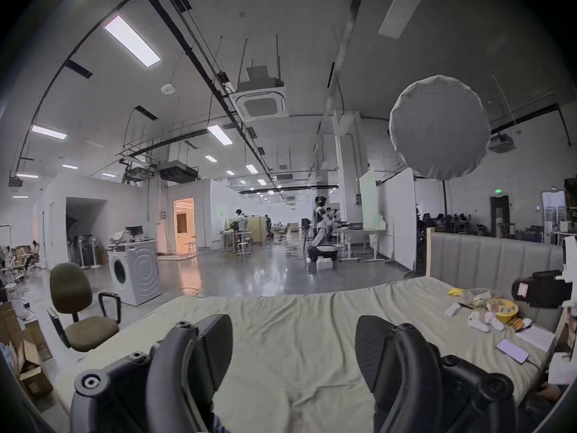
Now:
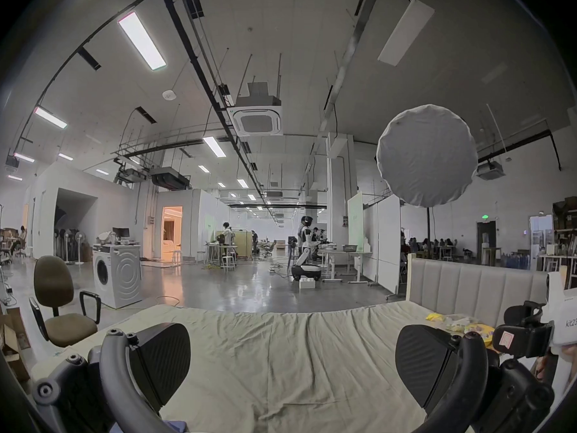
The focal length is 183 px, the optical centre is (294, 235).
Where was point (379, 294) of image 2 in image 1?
[396, 271]
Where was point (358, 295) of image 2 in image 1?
[375, 273]
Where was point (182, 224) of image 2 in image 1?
[194, 215]
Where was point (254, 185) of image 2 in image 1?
[263, 170]
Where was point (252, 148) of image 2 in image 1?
[258, 133]
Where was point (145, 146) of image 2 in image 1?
[149, 143]
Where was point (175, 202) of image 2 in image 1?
[186, 194]
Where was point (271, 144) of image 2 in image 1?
[277, 127]
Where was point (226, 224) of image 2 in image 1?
[238, 211]
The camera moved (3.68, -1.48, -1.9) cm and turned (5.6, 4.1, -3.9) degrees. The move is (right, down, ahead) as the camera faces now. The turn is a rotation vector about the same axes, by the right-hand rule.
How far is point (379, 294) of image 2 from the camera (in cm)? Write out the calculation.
In image 1: (396, 271)
Lens distortion: too large to triangulate
Depth ~ 300.1 cm
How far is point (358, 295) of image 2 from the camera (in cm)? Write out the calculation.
In image 1: (375, 273)
Lens distortion: too large to triangulate
Depth ~ 305.3 cm
